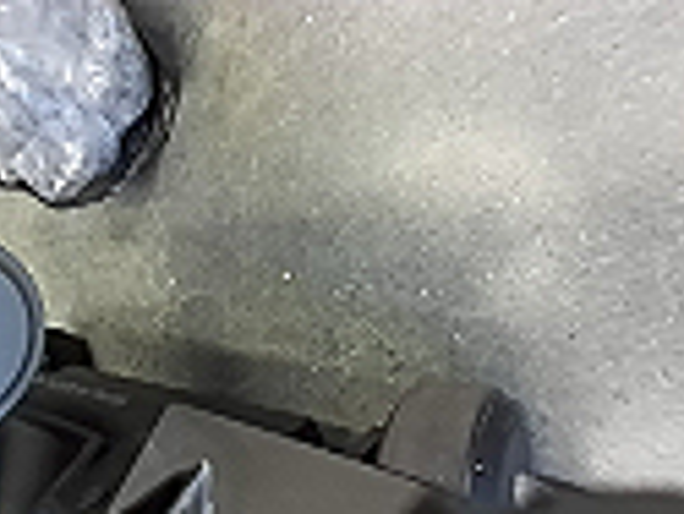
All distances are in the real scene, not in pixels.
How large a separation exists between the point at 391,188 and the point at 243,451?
23.4 centimetres

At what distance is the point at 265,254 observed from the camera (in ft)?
1.610

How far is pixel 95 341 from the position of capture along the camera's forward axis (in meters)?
0.673

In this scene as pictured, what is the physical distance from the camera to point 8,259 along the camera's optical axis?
317mm

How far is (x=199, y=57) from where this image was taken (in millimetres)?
496

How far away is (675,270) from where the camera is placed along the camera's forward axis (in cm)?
32.6

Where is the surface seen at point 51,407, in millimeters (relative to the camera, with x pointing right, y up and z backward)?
(-234, -122, -379)

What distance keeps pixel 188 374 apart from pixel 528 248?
16.06 inches

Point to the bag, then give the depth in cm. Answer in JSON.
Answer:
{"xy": [62, 95], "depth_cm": 44.7}

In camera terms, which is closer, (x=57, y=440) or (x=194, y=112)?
(x=57, y=440)

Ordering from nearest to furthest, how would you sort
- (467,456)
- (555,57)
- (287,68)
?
1. (467,456)
2. (555,57)
3. (287,68)

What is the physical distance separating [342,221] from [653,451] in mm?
276

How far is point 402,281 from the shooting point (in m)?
0.420

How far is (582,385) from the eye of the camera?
36.0 centimetres

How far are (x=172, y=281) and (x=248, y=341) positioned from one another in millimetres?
129

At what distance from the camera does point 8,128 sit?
1.446 feet

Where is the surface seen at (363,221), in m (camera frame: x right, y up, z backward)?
(0.018, 0.031, -0.431)

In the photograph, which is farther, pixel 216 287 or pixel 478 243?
pixel 216 287
